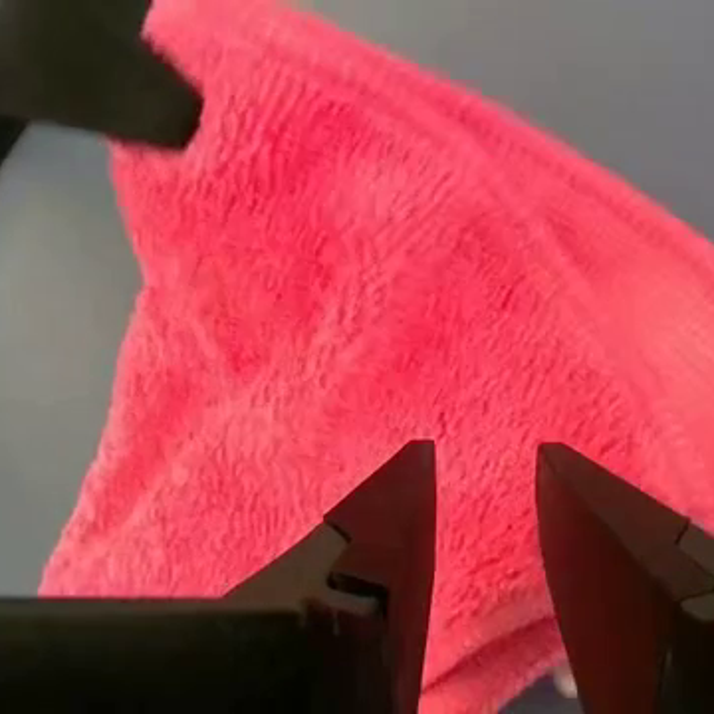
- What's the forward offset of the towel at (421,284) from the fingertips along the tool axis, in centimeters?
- 5.4 cm or so.
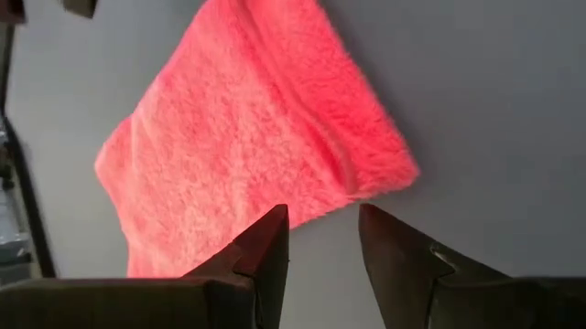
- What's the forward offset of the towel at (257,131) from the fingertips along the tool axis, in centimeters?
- 6.3 cm or so.
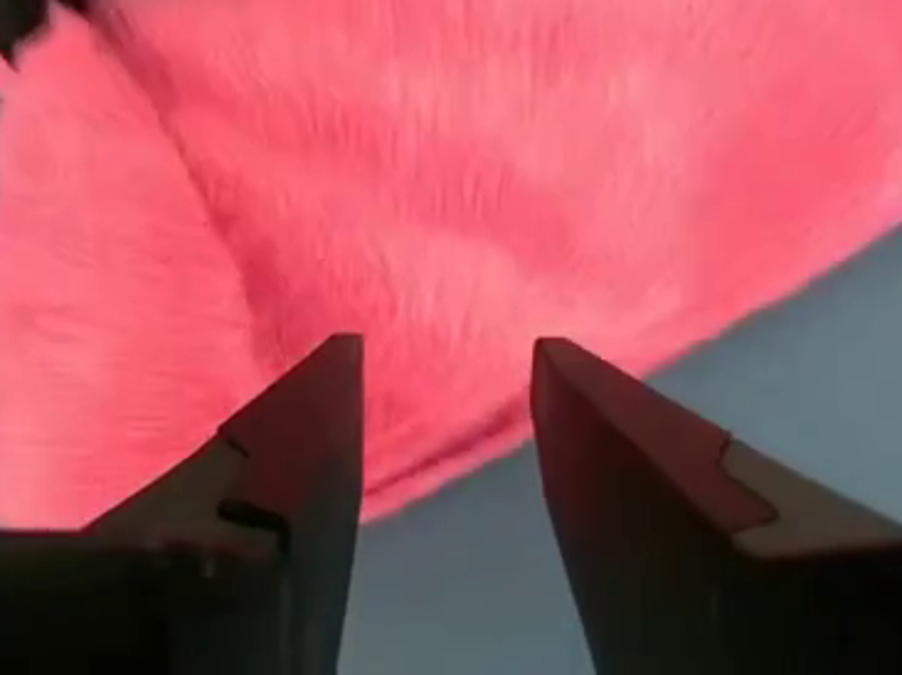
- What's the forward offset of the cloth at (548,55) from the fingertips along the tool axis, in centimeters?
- 7.1 cm or so.
